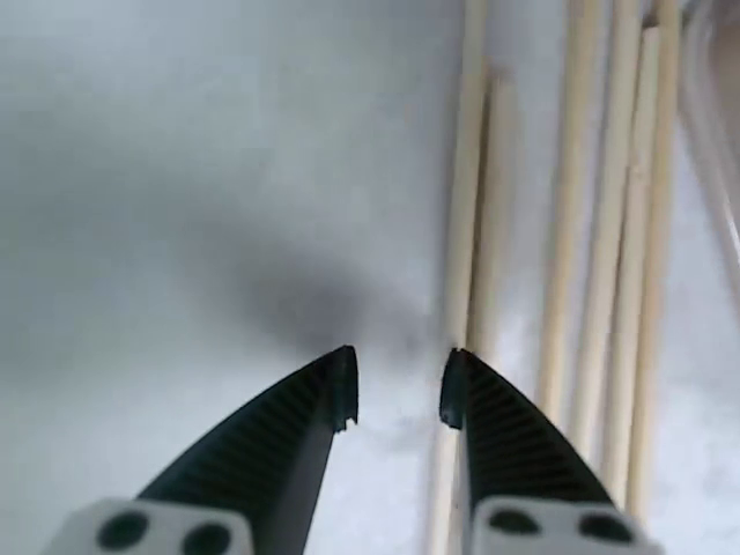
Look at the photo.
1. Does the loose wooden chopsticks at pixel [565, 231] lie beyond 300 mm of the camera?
no
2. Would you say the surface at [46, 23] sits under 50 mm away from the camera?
no
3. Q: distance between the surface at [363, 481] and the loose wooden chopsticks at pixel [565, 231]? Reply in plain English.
The segment joining the surface at [363, 481] and the loose wooden chopsticks at pixel [565, 231] has a length of 81 mm.
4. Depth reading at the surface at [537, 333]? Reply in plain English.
The estimated depth of the surface at [537, 333] from the camera is 130 mm.
